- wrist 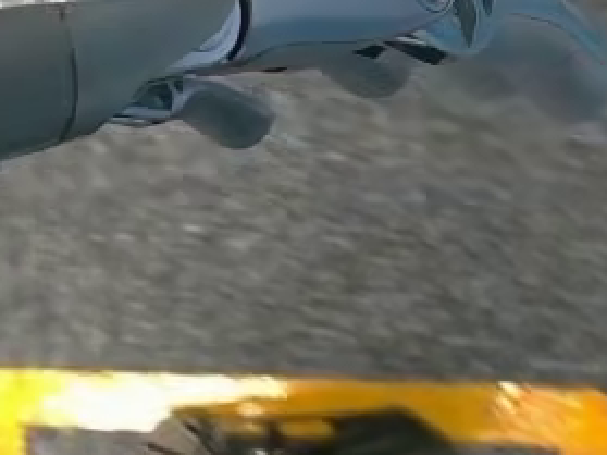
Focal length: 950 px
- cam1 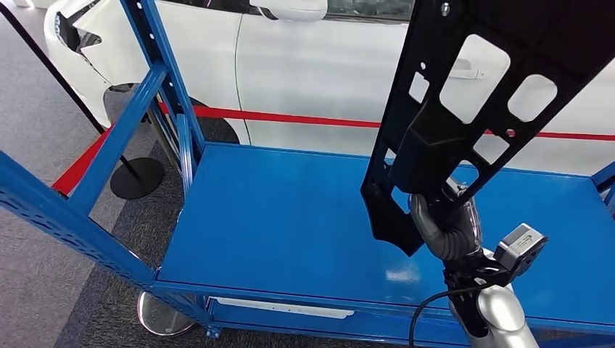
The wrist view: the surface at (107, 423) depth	759 mm
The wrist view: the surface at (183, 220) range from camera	739 mm
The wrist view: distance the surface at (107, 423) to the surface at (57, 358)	65 mm
